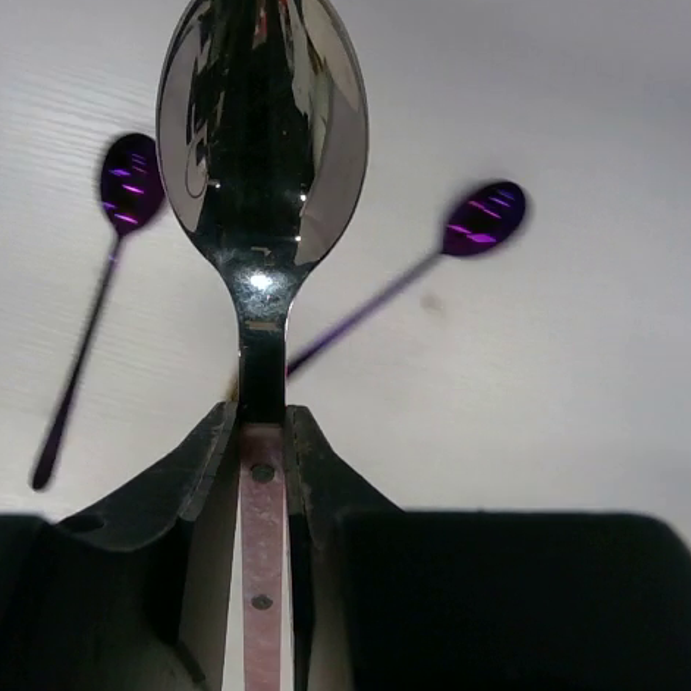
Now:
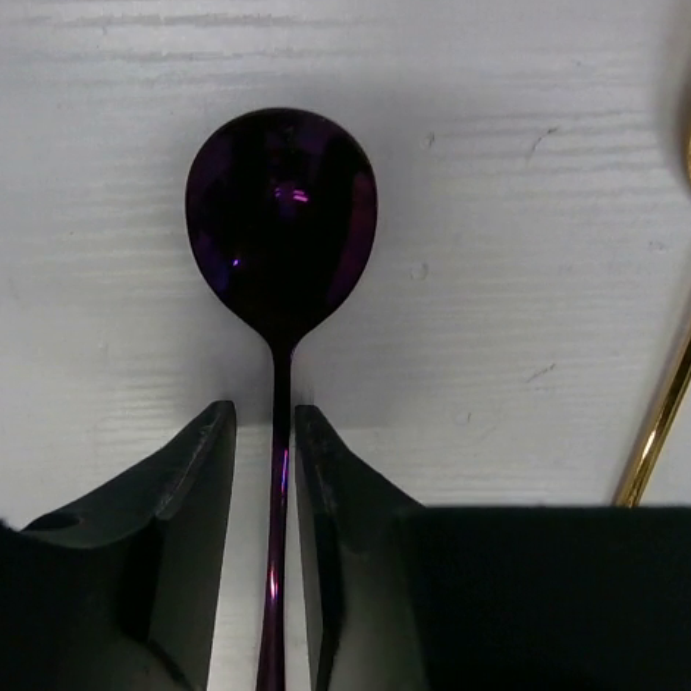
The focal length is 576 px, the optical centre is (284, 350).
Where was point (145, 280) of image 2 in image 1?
[58, 182]
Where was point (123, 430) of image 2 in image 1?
[23, 249]
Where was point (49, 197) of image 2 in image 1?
[30, 137]
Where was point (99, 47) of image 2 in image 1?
[71, 91]
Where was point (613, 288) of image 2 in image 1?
hidden
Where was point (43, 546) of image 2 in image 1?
on the gripper
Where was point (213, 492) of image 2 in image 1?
on the gripper
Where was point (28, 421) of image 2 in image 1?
out of view
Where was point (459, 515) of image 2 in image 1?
on the gripper
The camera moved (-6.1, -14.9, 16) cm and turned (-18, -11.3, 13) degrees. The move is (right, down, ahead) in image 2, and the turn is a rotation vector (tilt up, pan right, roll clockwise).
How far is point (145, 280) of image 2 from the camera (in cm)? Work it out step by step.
In image 1: (58, 182)
Lens distortion: small
Without the rotation = (58, 182) rotated by (18, 11.3, -13) degrees = (105, 30)
Parallax in y = 30 - 280 = -250 px
Pixels from centre = 30 - 350 = -320 px
Depth = (focal length · move down - pixels from centre · move ahead) / parallax = (576 · (-14.9) - (-320) · 16) / (-250) = (-8582.4 - (-5120)) / (-250) = -3462.4 / (-250) = 13.8 cm
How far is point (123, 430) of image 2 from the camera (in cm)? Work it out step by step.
In image 1: (23, 249)
Lens distortion: small
Without the rotation = (23, 249) rotated by (18, 11.3, -13) degrees = (96, 114)
Parallax in y = 114 - 430 = -316 px
Pixels from centre = 114 - 350 = -236 px
Depth = (focal length · move down - pixels from centre · move ahead) / parallax = (576 · (-14.9) - (-236) · 16) / (-316) = (-8582.4 - (-3776)) / (-316) = -4806.4 / (-316) = 15.2 cm
